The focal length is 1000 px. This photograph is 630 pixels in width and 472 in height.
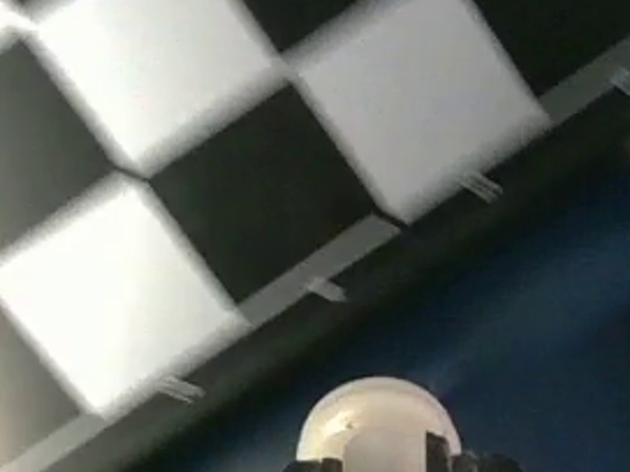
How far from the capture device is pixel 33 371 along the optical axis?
0.182 metres

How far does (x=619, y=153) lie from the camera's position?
17.4 centimetres

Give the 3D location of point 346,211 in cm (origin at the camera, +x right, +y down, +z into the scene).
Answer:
(0.6, -0.5, 17.6)

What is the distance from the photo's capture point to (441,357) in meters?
0.151

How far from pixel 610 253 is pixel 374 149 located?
0.048 meters

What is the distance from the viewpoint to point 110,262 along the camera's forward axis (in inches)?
7.01

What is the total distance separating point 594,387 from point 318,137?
2.99 inches

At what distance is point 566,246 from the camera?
159mm

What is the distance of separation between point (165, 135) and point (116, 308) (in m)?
0.032

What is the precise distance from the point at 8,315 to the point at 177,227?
0.034 metres

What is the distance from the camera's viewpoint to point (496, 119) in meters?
0.172

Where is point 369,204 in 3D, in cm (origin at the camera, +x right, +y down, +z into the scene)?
(1.0, -0.6, 17.6)

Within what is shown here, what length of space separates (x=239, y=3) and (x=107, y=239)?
47mm

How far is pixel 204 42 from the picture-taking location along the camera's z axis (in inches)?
6.71

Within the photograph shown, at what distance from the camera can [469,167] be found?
0.174 meters

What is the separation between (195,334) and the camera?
181mm

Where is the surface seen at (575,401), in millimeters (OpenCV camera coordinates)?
(52, 33, 197)

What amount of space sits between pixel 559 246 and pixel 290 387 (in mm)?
55
